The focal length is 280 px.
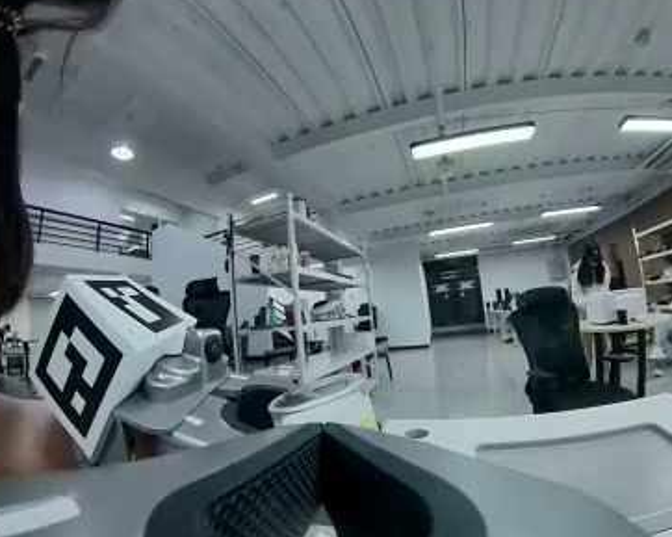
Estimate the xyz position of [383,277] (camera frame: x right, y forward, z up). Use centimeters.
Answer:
(88.5, 519.1, -16.7)

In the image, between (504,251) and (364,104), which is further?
(504,251)

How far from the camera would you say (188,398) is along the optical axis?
0.123 meters

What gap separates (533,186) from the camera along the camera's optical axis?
385.3 cm

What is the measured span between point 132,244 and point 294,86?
21.403 feet

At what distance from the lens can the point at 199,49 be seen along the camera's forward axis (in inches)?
56.45

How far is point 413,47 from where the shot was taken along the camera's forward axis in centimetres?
162.0

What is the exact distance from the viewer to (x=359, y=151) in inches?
114.06

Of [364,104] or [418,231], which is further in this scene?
[418,231]

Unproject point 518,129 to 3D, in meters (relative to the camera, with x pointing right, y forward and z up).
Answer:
(1.481, 1.965, 1.163)

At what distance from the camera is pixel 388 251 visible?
521.5 centimetres

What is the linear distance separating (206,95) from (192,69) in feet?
0.761

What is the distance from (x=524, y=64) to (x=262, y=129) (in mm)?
2182

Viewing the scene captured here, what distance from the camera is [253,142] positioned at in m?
2.326

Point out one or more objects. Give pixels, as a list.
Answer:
- tray [628, 469]

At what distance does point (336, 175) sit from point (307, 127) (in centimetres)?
101.2

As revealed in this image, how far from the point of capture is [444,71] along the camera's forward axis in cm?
182.4

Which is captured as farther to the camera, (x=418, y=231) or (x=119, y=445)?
(x=418, y=231)
